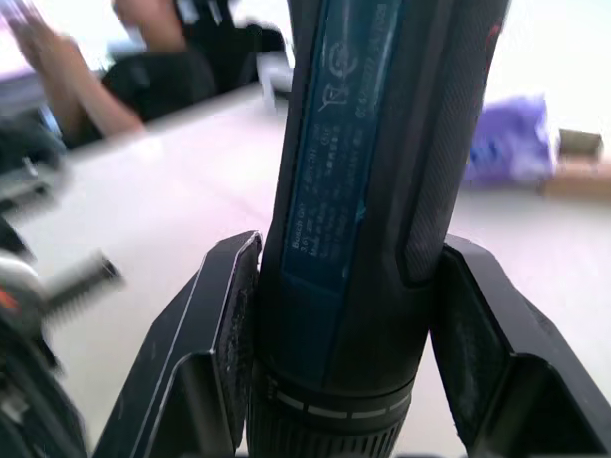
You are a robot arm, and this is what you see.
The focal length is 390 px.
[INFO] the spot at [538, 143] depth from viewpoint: 39.4 cm
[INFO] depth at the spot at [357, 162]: 6.4 cm
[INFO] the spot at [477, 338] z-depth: 6.4 cm
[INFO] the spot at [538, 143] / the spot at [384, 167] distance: 40.7 cm
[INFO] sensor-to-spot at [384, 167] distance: 6.4 cm
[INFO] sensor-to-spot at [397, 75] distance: 6.0 cm
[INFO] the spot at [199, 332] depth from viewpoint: 6.1 cm
